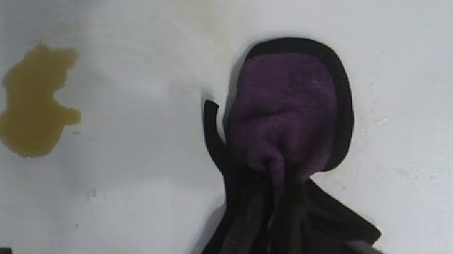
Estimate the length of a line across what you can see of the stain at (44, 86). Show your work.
Actual size ≈ 7.0 cm
Endpoints: (28, 157), (54, 46)
Apparent size = √((54 − 28)² + (157 − 46)²) = 114 px
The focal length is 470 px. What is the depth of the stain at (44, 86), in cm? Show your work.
Distance = focal length × actual size ÷ apparent size = 470 × 7.0 ÷ 114 = 28.9 cm
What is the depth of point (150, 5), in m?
0.275
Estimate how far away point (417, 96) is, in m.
0.246
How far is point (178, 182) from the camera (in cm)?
27.4
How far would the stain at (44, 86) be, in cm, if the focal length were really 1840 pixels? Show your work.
Distance = focal length × actual size ÷ apparent size = 1840 × 7.0 ÷ 114 = 113.0 cm
